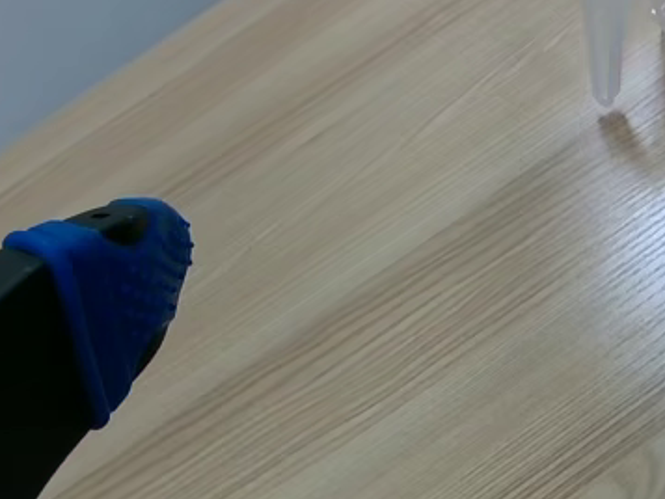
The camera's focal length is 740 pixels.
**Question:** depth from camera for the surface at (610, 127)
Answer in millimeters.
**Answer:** 402 millimeters

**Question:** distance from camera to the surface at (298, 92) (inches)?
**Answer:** 21.9 inches

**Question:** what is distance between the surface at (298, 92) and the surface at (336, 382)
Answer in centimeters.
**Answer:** 25.3 centimeters

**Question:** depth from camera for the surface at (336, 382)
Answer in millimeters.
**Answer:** 393 millimeters

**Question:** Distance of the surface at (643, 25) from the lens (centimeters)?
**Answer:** 43.4 centimeters

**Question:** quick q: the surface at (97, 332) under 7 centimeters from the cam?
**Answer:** no

